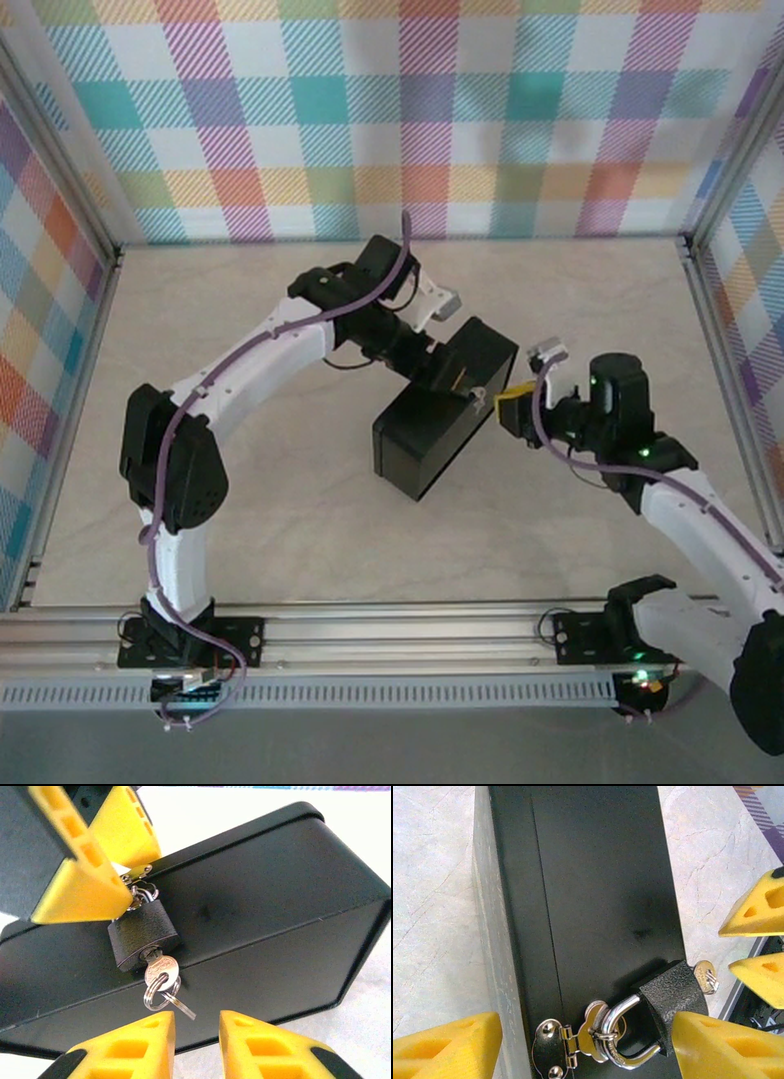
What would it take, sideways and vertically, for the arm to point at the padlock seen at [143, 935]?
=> 2.5 cm to the left and 2.0 cm up.
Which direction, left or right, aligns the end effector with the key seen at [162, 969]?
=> Left.
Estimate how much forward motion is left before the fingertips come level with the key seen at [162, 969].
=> 2.5 cm.
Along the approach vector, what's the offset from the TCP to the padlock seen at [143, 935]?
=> 3.6 cm.
